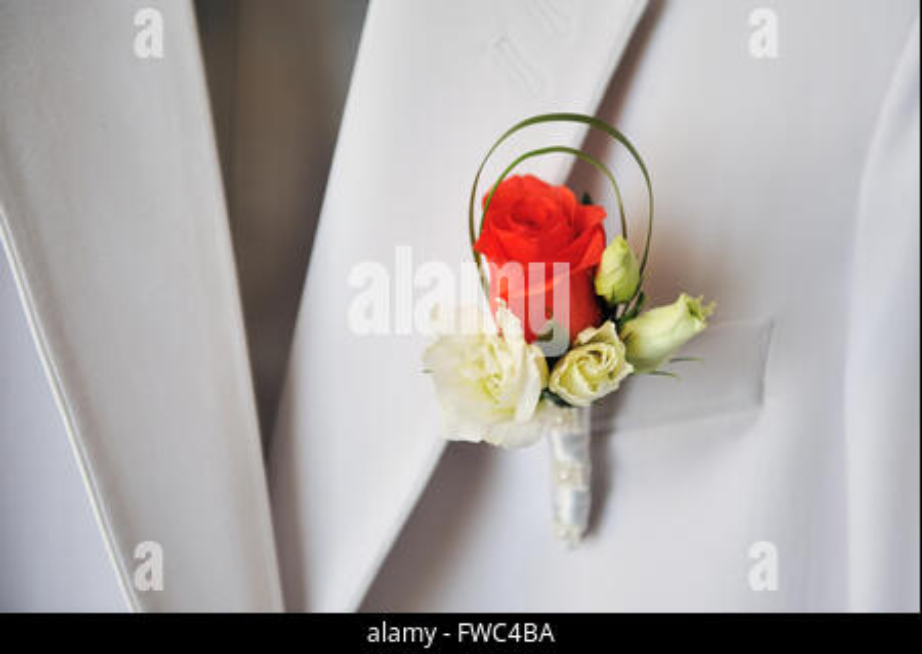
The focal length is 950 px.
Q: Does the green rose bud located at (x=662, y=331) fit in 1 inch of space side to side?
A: Yes.
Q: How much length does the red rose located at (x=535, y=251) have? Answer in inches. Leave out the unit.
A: 1.9
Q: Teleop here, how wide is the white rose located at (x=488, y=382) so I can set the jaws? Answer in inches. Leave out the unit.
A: 1.3
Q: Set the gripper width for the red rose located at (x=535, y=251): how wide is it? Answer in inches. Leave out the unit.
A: 1.3
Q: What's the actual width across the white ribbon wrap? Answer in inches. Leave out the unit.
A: 0.5
